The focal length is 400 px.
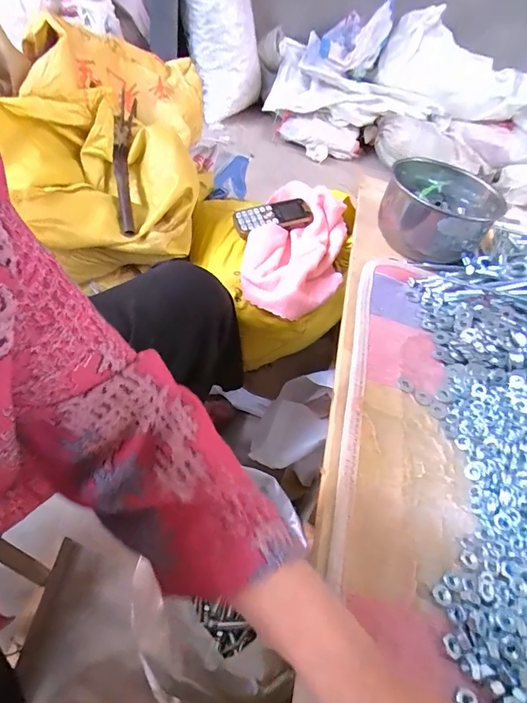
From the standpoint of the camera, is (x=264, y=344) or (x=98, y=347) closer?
(x=98, y=347)

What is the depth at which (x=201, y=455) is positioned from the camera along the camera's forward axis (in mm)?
260

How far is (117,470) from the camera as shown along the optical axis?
25.6 centimetres

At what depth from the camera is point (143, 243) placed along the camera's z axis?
0.585 meters

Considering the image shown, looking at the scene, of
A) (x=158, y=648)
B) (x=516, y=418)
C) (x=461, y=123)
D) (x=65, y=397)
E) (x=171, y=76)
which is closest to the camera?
(x=65, y=397)

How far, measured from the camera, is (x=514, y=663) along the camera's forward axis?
0.887ft

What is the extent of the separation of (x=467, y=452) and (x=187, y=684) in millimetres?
424

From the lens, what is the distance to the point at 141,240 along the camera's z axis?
1.917 feet

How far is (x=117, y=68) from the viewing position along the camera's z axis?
74.7 cm

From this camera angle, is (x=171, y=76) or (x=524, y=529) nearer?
(x=524, y=529)

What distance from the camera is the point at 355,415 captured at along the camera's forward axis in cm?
38.8

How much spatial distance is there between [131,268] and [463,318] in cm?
50.2

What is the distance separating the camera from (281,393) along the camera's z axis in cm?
71.9

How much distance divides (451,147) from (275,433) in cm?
186.0

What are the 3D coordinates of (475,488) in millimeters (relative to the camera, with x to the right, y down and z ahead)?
(190, 123, 360)

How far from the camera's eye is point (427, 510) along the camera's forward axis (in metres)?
0.343

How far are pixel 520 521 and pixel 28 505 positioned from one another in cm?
47.7

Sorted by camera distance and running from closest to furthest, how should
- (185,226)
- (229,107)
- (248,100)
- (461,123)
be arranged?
(185,226), (229,107), (248,100), (461,123)

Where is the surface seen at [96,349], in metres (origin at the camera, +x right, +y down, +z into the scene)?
(-0.098, -0.001, 0.235)

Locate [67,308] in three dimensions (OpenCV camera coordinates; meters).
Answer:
(-0.107, -0.024, 0.220)

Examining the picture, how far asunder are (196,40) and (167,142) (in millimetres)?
1359

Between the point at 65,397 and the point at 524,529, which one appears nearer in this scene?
the point at 65,397

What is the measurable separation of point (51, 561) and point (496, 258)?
0.870m
